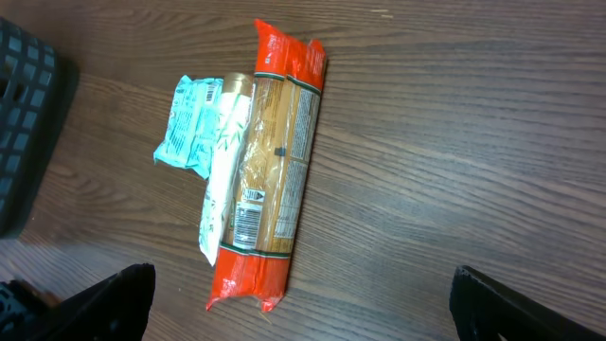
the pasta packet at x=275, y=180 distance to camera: 0.32 m
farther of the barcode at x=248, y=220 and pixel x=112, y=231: pixel x=112, y=231
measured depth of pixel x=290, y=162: 0.32 m
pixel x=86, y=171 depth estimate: 0.49 m
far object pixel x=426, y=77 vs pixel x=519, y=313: pixel x=426, y=77
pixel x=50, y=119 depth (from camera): 0.51 m
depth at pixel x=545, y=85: 0.28 m
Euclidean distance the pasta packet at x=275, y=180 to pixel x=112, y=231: 0.30 m
